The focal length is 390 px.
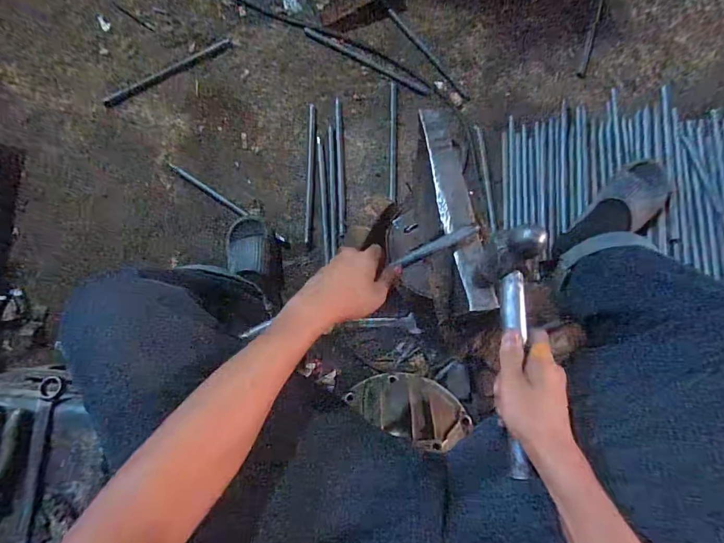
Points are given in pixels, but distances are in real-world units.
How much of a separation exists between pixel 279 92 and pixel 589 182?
29.43 inches

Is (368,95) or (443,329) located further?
(368,95)

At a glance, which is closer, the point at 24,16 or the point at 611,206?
the point at 611,206

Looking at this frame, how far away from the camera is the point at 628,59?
0.961 meters

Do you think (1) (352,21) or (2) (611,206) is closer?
(2) (611,206)

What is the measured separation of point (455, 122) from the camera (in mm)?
911

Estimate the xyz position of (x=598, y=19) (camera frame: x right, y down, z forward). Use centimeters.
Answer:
(60.3, -64.4, 98.2)

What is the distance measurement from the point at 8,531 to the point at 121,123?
0.826 meters

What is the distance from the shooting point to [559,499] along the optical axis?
1.100 ft

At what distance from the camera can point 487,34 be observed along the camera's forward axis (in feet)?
3.191

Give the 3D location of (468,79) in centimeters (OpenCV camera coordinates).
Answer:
(26.2, -47.0, 94.6)

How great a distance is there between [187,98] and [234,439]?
886 mm

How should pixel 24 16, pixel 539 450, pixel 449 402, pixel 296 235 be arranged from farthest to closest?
1. pixel 24 16
2. pixel 296 235
3. pixel 449 402
4. pixel 539 450

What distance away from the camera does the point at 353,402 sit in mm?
775

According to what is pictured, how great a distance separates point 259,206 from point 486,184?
0.524 m

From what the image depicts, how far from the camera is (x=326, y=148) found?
2.990ft

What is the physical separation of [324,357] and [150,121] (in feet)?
2.300

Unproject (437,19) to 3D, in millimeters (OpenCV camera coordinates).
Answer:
(191, -641, 981)

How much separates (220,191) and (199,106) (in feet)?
0.741

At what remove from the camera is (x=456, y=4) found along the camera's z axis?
992 millimetres

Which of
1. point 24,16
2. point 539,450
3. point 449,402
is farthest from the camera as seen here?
point 24,16

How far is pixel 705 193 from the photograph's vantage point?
0.790m

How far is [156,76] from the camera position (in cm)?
95.3
